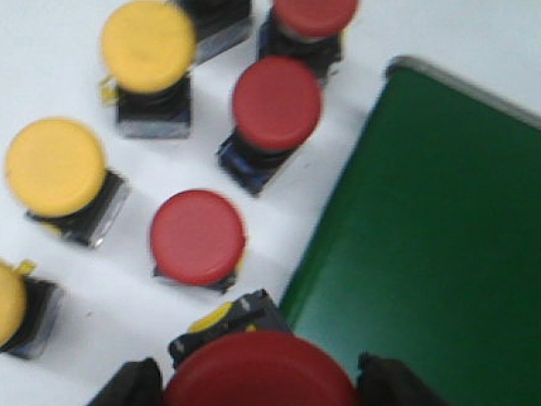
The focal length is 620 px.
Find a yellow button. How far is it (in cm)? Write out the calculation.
Location: (148, 35)
Opposite edges: (101, 46), (194, 46)
Size in pixels = 194 - 101 = 93 px
Physical size ≈ 3.7 cm
Distance from the camera = focal length · physical size / size in pixels = 620 · 3.7 / 93 = 24.7 cm
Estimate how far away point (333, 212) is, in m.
0.257
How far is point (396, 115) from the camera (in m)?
0.261
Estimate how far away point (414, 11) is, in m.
0.343
